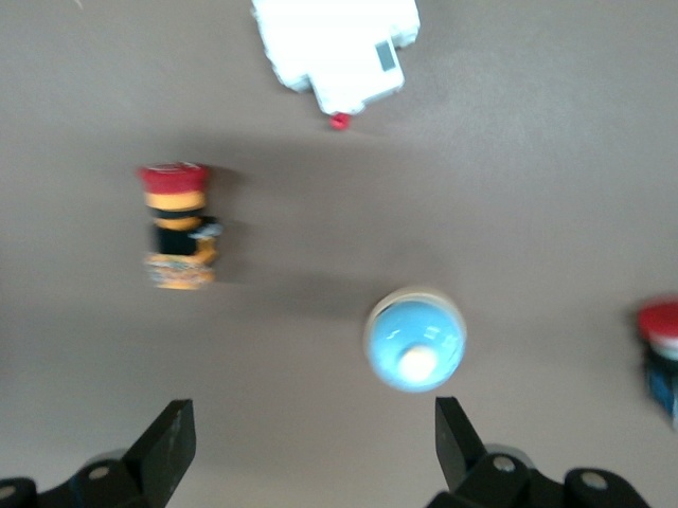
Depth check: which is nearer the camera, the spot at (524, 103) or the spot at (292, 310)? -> The spot at (524, 103)
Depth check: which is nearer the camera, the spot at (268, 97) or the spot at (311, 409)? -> The spot at (268, 97)
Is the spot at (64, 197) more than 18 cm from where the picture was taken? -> Yes
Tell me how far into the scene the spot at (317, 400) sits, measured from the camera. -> Roughly 30.7 cm
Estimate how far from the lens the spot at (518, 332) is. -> Roughly 27.5 cm
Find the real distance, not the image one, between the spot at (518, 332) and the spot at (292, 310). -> Roughly 15.4 cm
